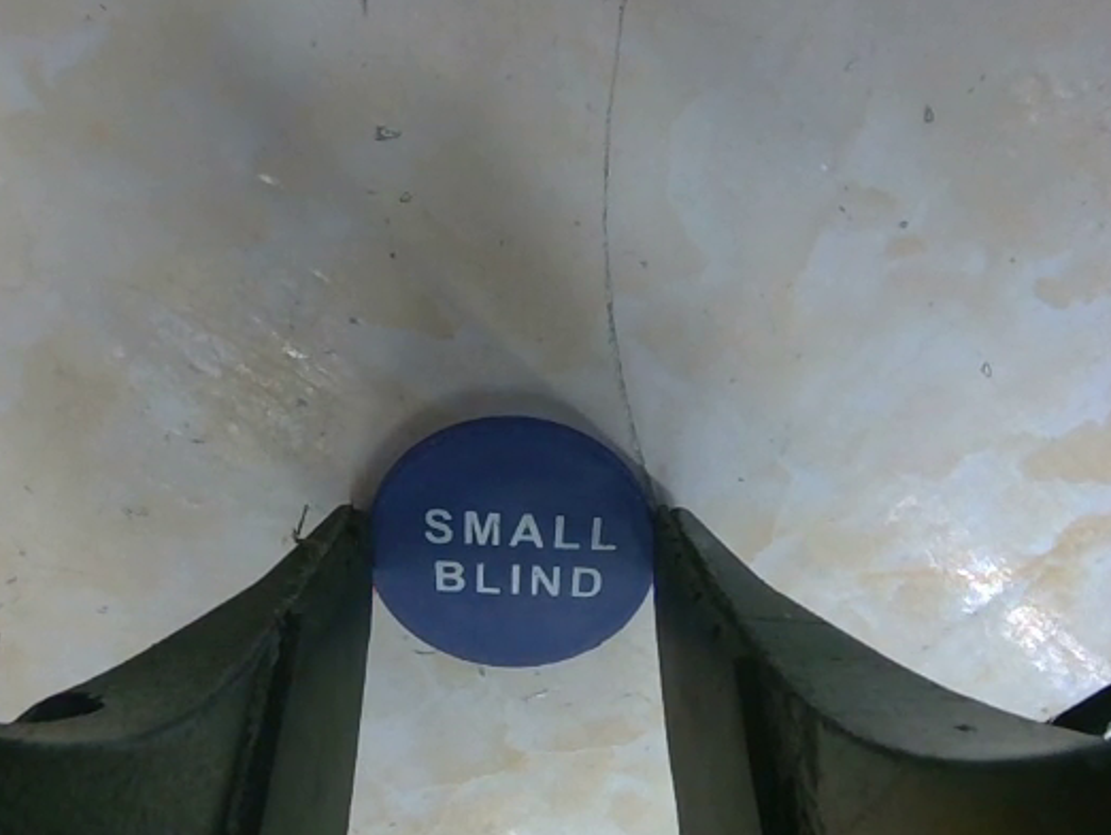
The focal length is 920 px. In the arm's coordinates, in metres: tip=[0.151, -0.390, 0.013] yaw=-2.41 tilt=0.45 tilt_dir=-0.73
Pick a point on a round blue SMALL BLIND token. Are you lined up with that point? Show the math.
Round blue SMALL BLIND token: pixel (509, 499)
Where the gripper would land: (515, 532)
Offset right in the image ≈ 0.000 m
Offset up in the image ≈ 0.008 m
Image right, in the arm's axes = (cos(yaw), sin(yaw)) = (cos(-2.41), sin(-2.41)) = (-0.744, -0.668)
Image up, in the arm's axes = (-sin(yaw), cos(yaw)) = (0.668, -0.744)
Move = offset right × image right + offset up × image up = 0.000 × (-0.744, -0.668) + 0.008 × (0.668, -0.744) = (0.005, -0.006) m
New position = tip + move = (0.151, -0.390) + (0.005, -0.006) = (0.156, -0.396) m
Length of the move = √(0.005² + (-0.006)²) = 0.008 m
Lined up (within 0.02 m)? 0.008 < 0.02, so yes
